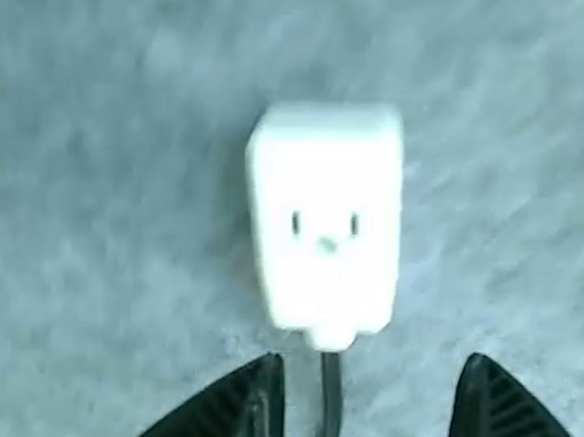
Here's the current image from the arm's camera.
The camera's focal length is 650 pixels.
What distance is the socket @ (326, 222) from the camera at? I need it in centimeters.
Looks like 12.8 centimeters.
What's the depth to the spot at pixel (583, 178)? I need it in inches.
Roughly 5.6 inches from the viewpoint.
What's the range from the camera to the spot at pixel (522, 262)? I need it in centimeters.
It's 15.4 centimeters away.
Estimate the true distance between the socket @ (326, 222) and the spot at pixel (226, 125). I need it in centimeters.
Around 3.3 centimeters, point to point.
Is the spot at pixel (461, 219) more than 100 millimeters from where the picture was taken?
Yes
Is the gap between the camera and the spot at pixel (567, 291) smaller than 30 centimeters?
Yes
